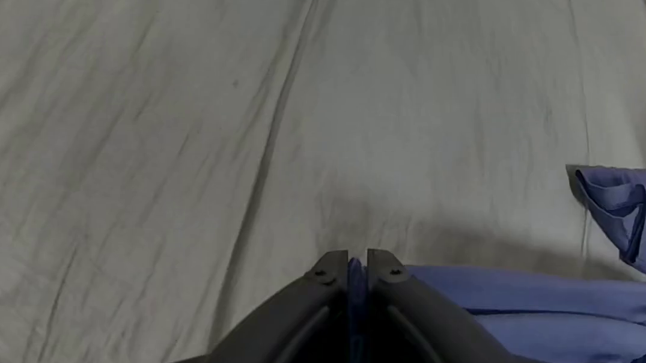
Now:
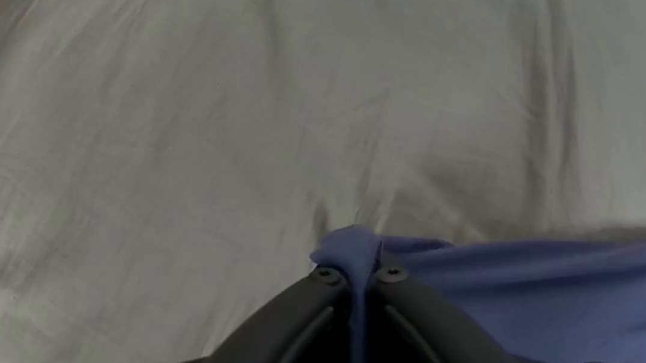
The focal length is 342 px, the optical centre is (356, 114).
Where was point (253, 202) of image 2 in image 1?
[121, 50]
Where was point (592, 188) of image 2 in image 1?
[341, 52]
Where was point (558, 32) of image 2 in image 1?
out of view
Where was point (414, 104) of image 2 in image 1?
[218, 2]
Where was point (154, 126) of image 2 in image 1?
[81, 20]
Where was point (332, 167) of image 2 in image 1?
[164, 33]
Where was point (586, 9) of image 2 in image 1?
out of view
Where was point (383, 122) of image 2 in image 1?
[198, 11]
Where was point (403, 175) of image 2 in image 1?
[202, 36]
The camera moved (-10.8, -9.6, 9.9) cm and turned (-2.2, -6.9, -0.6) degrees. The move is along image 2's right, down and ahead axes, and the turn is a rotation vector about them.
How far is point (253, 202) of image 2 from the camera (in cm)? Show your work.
Match in image 1: (121, 50)
Lens distortion: too large to triangulate
Estimated depth ≈ 13.8 cm
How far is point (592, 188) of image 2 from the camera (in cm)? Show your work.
Match in image 1: (341, 52)
Lens distortion: too large to triangulate
Estimated depth ≈ 15.4 cm
